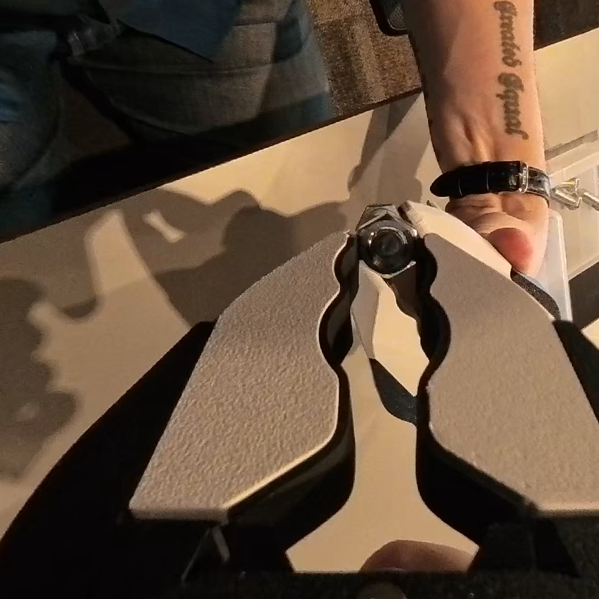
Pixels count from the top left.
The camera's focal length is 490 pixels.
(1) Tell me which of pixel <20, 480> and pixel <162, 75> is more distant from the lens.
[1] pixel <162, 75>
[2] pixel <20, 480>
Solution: 1
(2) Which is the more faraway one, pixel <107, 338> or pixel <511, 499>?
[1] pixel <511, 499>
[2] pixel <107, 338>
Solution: 2
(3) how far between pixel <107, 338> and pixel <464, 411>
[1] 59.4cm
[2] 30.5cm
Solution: 2
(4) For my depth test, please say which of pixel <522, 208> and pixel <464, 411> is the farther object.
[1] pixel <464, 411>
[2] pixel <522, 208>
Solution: 2
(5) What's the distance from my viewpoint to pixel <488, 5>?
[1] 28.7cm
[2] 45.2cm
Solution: 1
